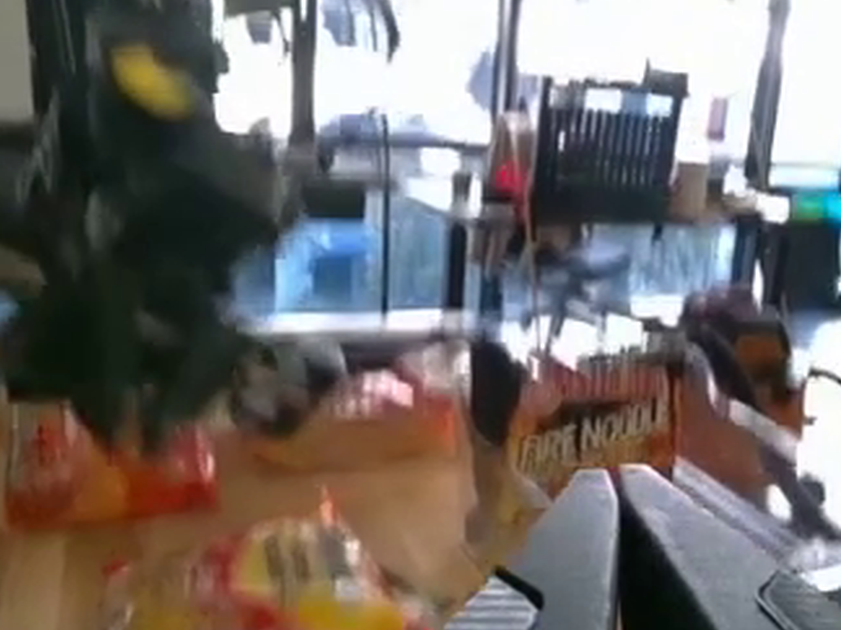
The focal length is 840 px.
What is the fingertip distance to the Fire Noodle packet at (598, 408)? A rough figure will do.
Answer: 0.39 m
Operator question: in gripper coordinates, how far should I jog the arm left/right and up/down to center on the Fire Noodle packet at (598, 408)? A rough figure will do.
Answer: right 0.02 m; down 0.15 m
